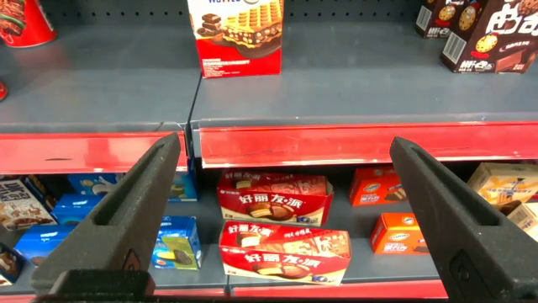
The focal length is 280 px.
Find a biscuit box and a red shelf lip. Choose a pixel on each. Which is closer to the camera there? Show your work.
Biscuit box: pixel (296, 253), depth ≈ 46.3 cm
Red shelf lip: pixel (81, 151), depth ≈ 25.4 cm
Compare the depths: 25.4 < 46.3
Closer to the camera: red shelf lip
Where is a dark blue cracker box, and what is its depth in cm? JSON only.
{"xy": [44, 236], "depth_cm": 45.3}
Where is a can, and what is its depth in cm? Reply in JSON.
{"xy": [27, 30], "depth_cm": 37.8}
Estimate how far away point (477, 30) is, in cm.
30.4
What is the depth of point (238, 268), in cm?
51.0
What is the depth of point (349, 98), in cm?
28.7
